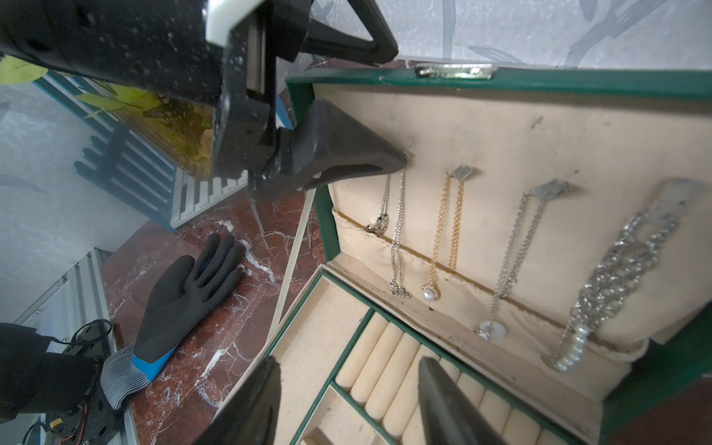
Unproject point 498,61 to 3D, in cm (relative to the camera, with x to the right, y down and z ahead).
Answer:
(26.9, -27.2, 44.6)

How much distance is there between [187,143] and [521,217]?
0.522 metres

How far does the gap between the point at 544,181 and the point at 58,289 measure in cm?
82.3

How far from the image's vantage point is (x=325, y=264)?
10.32 inches

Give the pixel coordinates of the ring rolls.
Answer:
(369, 362)

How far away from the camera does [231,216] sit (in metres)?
0.454

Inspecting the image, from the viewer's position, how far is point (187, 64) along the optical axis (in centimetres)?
9.1

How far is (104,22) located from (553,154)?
175mm

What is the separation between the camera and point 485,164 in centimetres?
13.2

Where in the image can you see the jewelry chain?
(399, 292)

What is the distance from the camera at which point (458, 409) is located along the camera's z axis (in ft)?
0.218

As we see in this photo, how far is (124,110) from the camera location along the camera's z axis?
1.259ft

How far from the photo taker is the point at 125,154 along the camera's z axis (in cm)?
45.4

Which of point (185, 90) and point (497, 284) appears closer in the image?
point (185, 90)

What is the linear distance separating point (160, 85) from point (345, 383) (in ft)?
0.699

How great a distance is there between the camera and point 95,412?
0.322m

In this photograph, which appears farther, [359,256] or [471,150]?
[359,256]

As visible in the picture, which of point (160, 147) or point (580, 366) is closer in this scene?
point (580, 366)

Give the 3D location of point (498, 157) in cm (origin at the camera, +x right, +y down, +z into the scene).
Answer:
(7.6, -3.2, 12.7)
